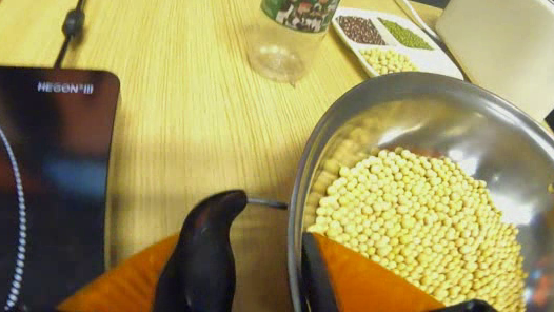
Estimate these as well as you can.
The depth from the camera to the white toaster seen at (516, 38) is 0.29 m.
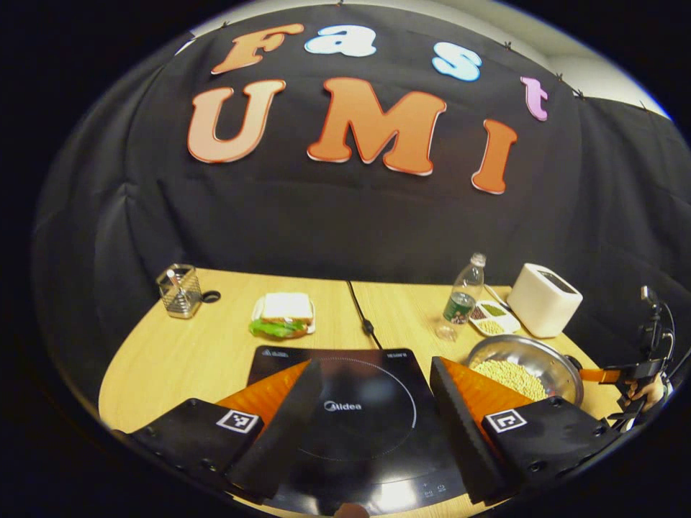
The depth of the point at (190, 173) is 0.50 m.
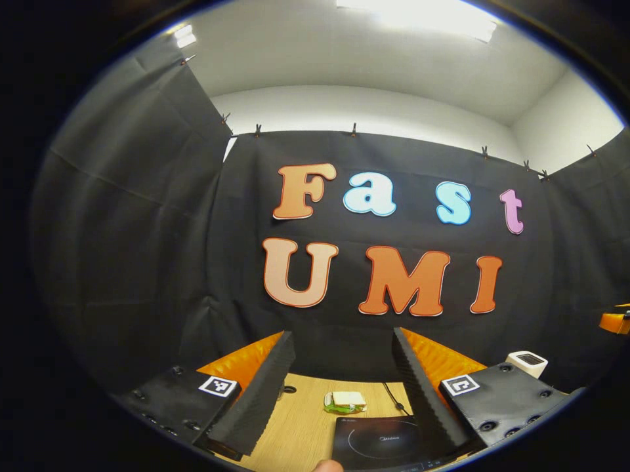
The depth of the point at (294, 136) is 0.95 m.
